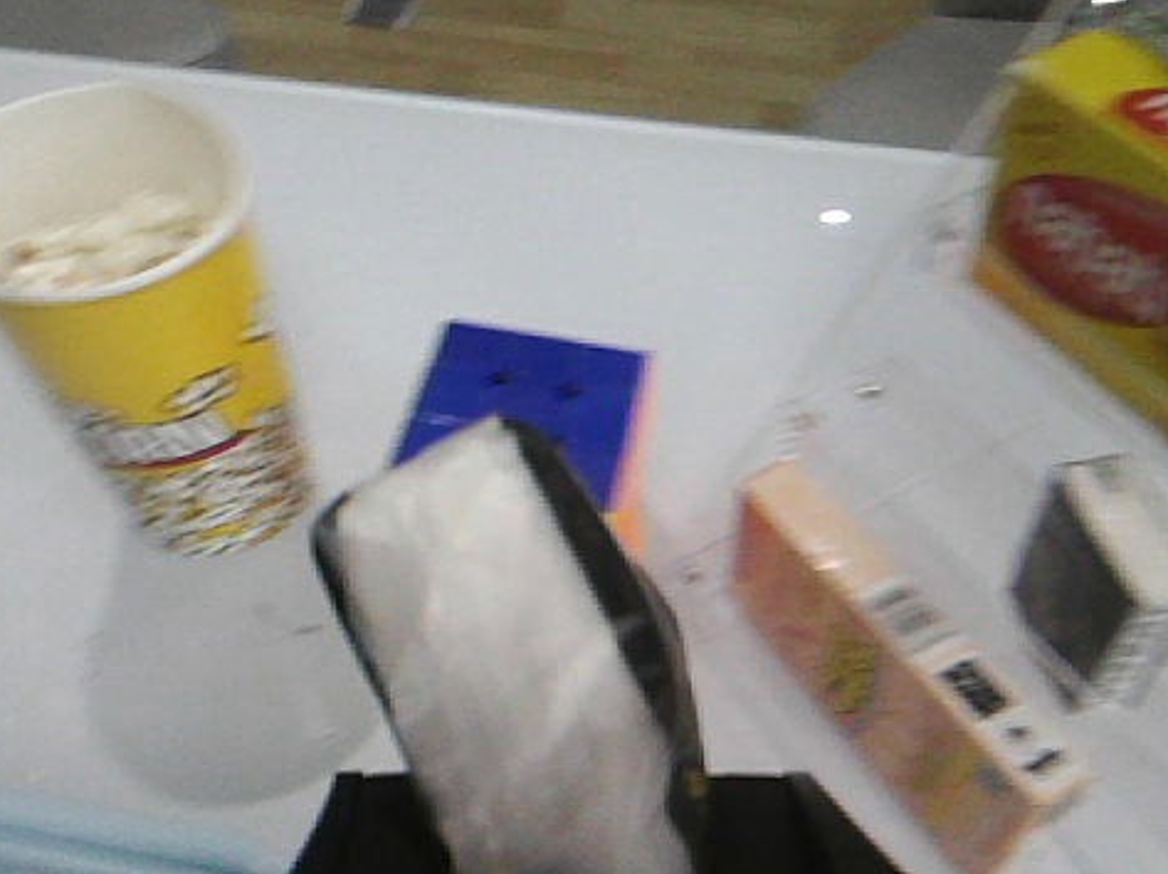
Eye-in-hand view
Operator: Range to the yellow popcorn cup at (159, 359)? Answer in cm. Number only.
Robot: 42.9
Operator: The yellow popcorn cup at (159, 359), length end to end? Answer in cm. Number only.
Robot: 19.7
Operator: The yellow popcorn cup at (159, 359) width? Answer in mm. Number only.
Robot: 95
